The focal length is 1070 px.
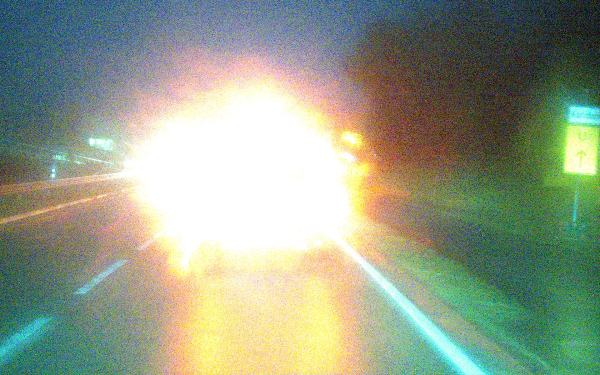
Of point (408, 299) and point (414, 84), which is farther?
point (414, 84)

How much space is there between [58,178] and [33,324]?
25.0 meters

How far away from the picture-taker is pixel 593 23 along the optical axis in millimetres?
29655

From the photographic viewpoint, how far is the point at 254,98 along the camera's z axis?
1454 cm

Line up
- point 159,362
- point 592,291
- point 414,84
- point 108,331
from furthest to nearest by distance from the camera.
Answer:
point 414,84 → point 592,291 → point 108,331 → point 159,362

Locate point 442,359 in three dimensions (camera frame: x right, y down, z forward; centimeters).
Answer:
(109, 132, 809)

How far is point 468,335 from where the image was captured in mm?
8941

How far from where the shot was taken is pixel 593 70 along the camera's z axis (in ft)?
97.3

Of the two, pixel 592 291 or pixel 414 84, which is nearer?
pixel 592 291

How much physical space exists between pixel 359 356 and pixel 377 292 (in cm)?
397

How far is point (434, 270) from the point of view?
41.9ft

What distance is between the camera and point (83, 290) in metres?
12.2

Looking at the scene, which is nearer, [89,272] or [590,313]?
[590,313]

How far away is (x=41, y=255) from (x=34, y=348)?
27.0 feet

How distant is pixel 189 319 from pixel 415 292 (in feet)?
9.35

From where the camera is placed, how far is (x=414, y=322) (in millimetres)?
9716

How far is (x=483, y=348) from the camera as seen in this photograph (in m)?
8.09

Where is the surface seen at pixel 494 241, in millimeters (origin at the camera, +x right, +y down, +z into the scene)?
(3659, 1069, 19908)

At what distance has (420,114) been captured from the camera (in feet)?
189

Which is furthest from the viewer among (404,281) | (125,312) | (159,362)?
(404,281)

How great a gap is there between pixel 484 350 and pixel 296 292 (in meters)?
4.16

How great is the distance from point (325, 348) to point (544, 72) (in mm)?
12660

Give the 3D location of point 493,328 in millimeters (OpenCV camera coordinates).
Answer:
(1637, 1205, 8951)
